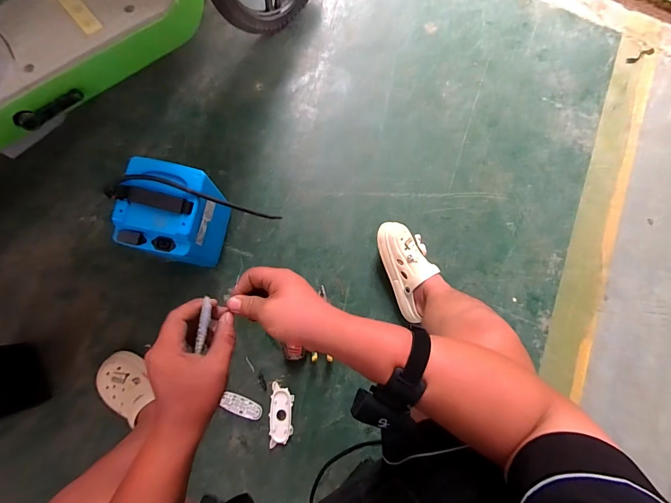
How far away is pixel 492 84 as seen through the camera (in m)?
1.101

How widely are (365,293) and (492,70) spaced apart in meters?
0.818

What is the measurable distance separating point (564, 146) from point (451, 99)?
15.30 inches

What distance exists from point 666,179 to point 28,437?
1.913 m

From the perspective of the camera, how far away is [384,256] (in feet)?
2.942

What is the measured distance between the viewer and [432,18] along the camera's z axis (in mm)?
1101

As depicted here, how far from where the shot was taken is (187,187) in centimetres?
68.2

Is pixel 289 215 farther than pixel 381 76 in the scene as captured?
No

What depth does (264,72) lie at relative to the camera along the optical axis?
1030 millimetres

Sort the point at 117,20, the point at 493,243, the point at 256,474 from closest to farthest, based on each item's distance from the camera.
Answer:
the point at 117,20 → the point at 256,474 → the point at 493,243

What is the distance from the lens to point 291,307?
1.199 feet

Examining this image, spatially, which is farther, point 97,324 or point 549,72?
point 549,72

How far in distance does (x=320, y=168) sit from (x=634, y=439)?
1.140 m

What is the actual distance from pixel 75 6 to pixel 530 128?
1207 millimetres

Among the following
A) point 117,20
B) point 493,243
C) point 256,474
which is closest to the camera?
point 117,20

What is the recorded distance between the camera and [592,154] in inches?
43.60

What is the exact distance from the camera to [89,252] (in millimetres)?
910

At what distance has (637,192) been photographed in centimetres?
109.2

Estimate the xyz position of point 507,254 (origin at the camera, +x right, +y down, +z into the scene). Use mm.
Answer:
(505, 10, 1028)

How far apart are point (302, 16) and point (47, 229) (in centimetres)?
94.0

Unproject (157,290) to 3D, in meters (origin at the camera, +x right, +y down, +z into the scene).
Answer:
(-0.462, 0.102, 0.905)

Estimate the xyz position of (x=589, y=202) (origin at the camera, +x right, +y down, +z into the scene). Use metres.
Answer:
(0.775, -0.150, 1.064)

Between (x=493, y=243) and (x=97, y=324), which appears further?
(x=493, y=243)
